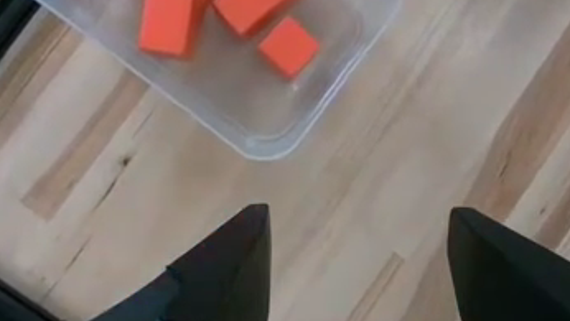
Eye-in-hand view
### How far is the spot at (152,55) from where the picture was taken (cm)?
37.1 centimetres

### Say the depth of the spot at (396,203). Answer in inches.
15.1 inches

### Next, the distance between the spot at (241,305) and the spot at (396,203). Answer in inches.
12.4 inches

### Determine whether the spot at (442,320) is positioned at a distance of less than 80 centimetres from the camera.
yes

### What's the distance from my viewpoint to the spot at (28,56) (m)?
0.381 metres

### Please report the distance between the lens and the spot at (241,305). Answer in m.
0.081 metres

